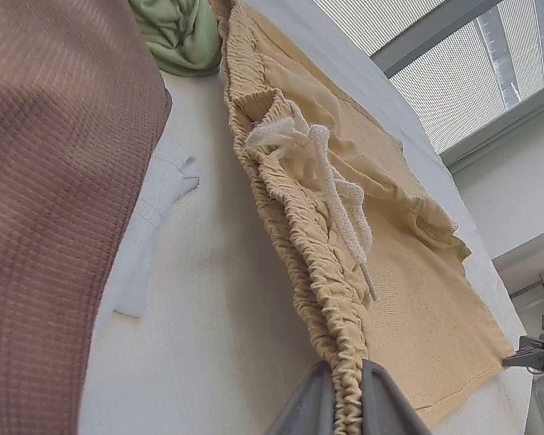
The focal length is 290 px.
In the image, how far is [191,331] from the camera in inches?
4.55

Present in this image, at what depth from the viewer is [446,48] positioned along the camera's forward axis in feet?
3.99

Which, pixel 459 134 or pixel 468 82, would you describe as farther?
pixel 459 134

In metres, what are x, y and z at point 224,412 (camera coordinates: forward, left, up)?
(0.104, 0.022, -0.077)

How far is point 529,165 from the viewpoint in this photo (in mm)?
1512

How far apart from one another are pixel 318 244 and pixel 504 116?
7.523ft

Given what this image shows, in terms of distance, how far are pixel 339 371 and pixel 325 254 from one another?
0.144ft

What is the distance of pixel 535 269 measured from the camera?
1799 millimetres

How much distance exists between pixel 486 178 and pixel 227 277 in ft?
7.48

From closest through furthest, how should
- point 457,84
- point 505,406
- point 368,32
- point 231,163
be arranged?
point 231,163 → point 505,406 → point 368,32 → point 457,84

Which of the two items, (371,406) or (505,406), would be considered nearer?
(371,406)

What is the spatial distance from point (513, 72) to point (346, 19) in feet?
3.98

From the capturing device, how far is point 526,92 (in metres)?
1.44

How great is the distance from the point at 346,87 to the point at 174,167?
17.81 inches

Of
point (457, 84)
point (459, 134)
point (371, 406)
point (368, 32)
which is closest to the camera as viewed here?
point (371, 406)

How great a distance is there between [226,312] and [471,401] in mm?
312

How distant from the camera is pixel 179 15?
0.578ft

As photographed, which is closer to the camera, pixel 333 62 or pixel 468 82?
pixel 333 62

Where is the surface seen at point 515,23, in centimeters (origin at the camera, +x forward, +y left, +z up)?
(104.2, -129.4, 111.6)

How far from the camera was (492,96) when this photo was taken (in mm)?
1487

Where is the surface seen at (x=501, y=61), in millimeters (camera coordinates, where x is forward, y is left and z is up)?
(1259, -1348, 981)

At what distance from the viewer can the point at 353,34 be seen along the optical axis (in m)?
1.23

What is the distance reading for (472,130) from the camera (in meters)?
1.75
